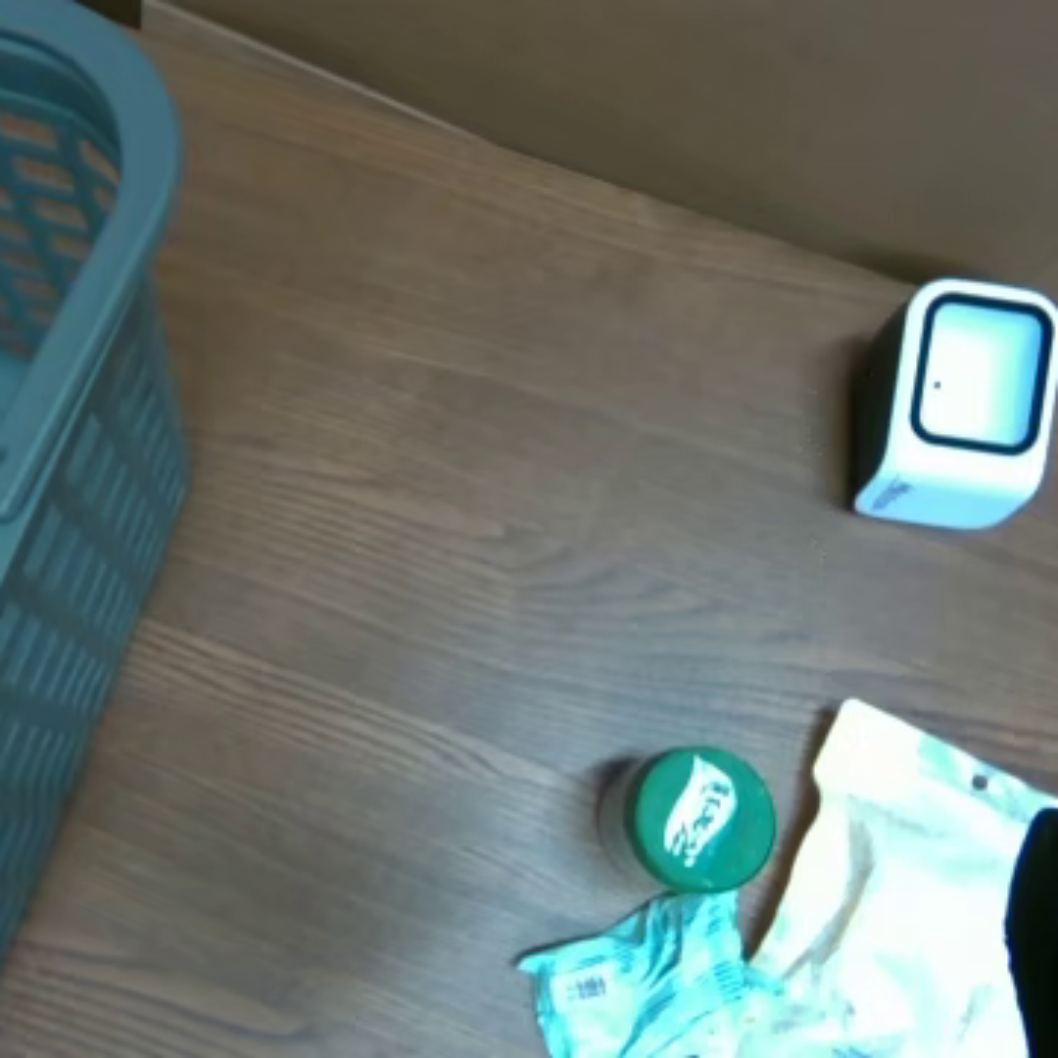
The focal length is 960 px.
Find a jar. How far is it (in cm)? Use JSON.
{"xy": [689, 809], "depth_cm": 43.5}
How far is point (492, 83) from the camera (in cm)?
61.8
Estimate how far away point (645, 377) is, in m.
0.598
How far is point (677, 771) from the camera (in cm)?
44.1
